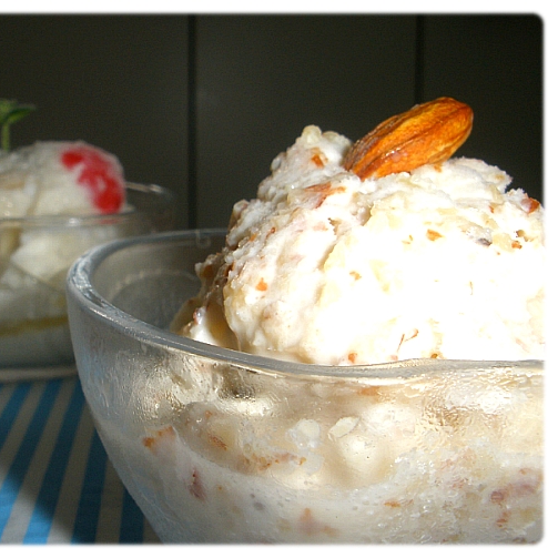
* **the red cherry at pixel [97, 176] long side:** 0.8 inches
* **object length the whole almond garnish at pixel [412, 139]:** 1.0 inches
* **measured distance the whole almond garnish at pixel [412, 139] to the mint sprig at pixel [4, 117]:** 5.8 inches
* **the red cherry at pixel [97, 176] or the clear glass dessert bowl at pixel [293, 424] nearer camera:** the clear glass dessert bowl
